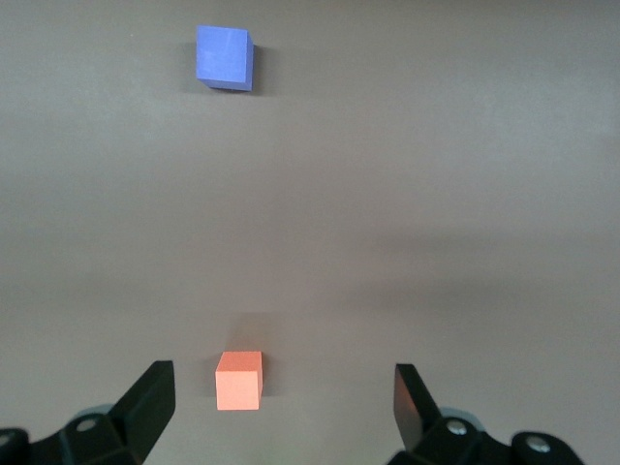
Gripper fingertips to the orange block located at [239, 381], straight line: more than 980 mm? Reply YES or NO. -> NO
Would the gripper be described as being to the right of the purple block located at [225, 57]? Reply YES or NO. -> YES
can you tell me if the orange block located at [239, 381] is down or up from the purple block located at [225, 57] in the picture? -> down
